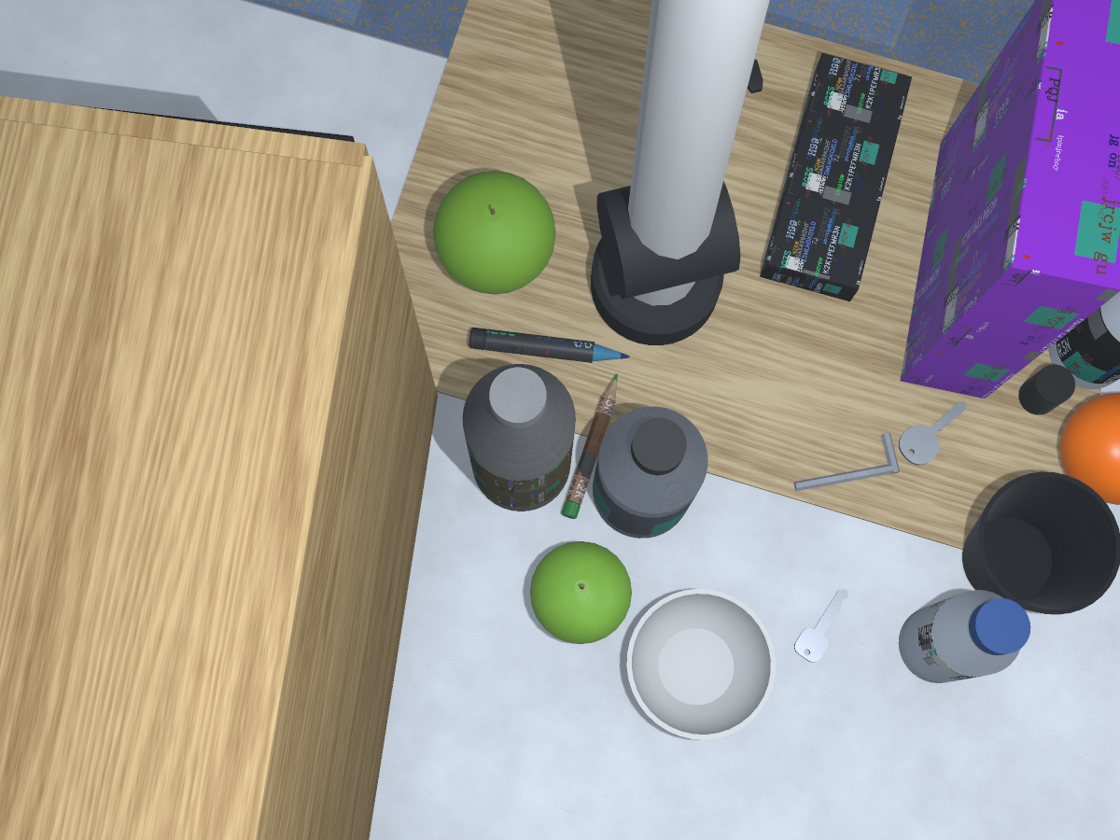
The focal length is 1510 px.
Query: What's the straight distance from the bottle located at (520, 436) over to the bowl located at (701, 664), in mm?
Result: ~225 millimeters
Query: depth of the surface at (770, 245)
(Unit: mm)
Result: ~982 millimeters
Query: Estimate the camera's range to the box located at (836, 177). (Unit: mm)
Result: ~988 millimeters
Query: Where along the depth axis is the surface at (136, 304), counting from the camera, in mm?
Result: ~575 millimeters
Query: What's the distance to the bottle located at (520, 436) from the camera position, in mm?
Result: ~812 millimeters
Query: the bowl located at (701, 664) further than 380 millimeters from cam
Result: Yes
